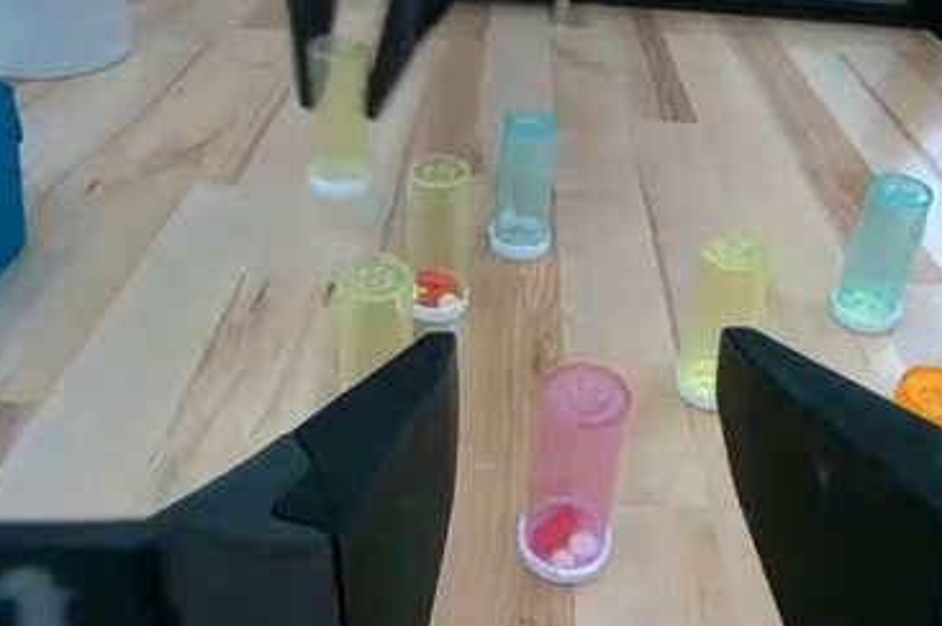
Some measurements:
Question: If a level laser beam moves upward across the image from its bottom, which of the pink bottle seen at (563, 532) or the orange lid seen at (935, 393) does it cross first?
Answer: the pink bottle

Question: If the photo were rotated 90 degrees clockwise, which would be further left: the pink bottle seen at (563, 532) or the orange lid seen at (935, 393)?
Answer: the pink bottle

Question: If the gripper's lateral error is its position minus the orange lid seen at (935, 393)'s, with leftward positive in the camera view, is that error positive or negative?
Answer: positive

